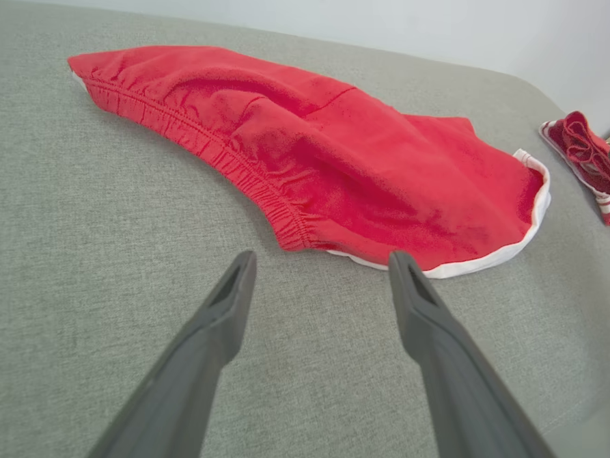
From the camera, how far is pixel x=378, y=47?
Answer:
60.8 cm.
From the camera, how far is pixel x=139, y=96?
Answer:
19.4 cm.
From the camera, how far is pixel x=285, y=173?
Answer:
20.1 cm.
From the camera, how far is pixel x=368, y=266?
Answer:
21.5 cm.
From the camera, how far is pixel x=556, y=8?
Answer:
64.7 cm.
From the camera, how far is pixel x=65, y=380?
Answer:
14.2 cm.
